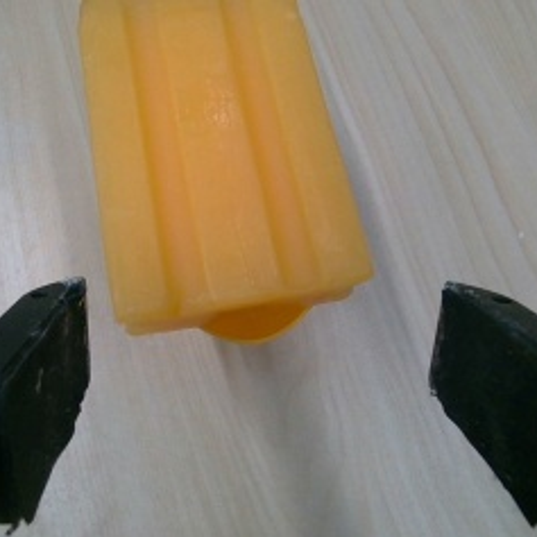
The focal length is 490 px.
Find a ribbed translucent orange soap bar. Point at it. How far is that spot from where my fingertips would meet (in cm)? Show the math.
Where the fingertips would meet: at (251, 300), depth ≈ 11.2 cm
Ribbed translucent orange soap bar: at (234, 241), depth ≈ 13.6 cm
Forward = object depth − fingertip depth = 13.6 − 11.2 = 2.4 cm
Right of the fingertips ≈ -0.3 cm
Down from the fingertips ≈ -1.5 cm
Distance = √(forward² + right² + down²) = √(2.4² + (-0.3)² + (-1.5)²) = 2.8 cm
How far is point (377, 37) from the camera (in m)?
0.255
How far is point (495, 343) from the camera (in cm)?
8.0
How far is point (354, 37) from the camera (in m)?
0.256
